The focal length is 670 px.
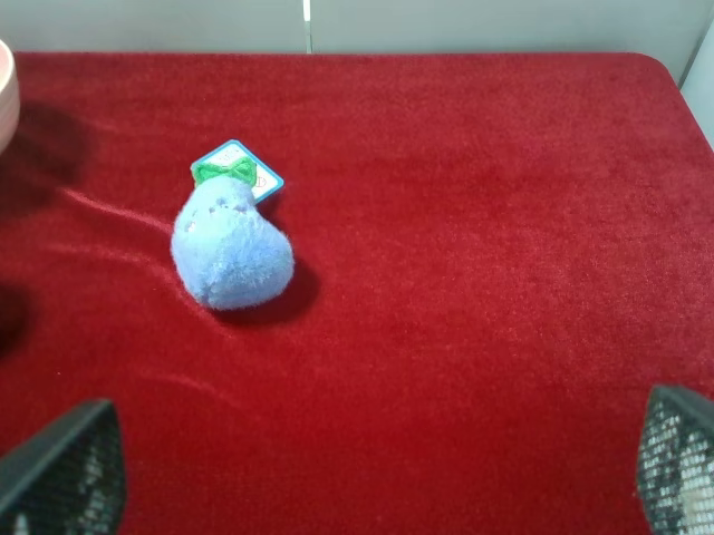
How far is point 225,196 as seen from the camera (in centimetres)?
39.1

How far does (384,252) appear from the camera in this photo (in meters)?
0.432

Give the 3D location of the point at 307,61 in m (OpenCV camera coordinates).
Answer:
(-0.040, -0.179, 0.576)

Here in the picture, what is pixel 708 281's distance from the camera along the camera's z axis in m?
0.407

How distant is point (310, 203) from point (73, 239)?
0.525ft

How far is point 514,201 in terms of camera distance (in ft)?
1.498

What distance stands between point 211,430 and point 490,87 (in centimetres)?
34.9

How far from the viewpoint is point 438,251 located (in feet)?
1.414

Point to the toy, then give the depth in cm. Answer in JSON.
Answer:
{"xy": [231, 251], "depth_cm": 37.1}

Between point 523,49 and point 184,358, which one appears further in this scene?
point 523,49

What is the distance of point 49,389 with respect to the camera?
1.241 ft

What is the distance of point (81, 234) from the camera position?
45.5cm

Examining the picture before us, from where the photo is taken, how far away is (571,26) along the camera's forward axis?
0.574 m

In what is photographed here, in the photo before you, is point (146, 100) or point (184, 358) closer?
point (184, 358)

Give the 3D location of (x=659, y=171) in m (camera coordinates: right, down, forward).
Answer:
(0.211, -0.070, 0.470)

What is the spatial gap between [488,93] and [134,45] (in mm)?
308

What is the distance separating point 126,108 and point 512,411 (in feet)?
1.257
